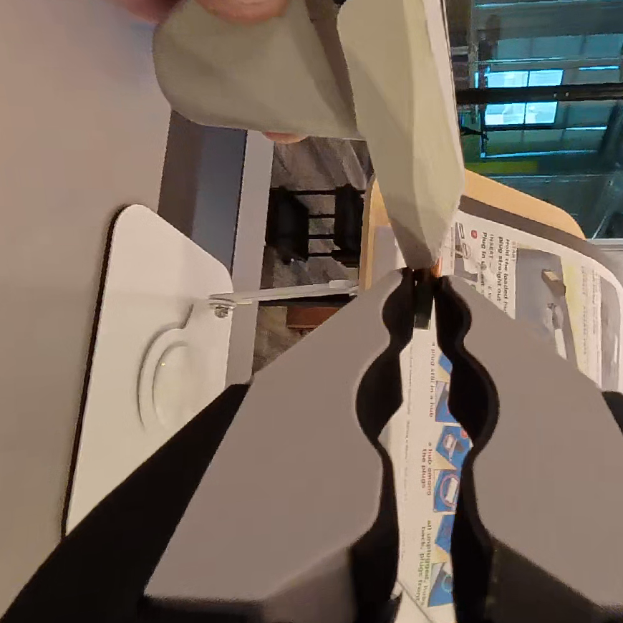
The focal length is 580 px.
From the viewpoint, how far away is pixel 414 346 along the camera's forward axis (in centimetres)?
36.5

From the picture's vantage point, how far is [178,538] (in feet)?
0.24

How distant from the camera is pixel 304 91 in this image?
0.386 feet

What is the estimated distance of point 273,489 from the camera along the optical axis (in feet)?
0.26

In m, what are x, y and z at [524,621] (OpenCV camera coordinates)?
(0.027, 0.038, 0.065)

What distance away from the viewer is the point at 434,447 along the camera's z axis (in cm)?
36.0

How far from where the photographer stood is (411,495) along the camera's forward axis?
34.4 cm

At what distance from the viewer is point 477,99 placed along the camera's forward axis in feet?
5.69

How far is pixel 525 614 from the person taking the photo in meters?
0.06

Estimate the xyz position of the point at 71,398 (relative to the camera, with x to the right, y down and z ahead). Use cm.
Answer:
(-12.6, 5.1, 35.7)

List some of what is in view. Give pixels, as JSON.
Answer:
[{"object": "small black hub", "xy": [420, 307]}]
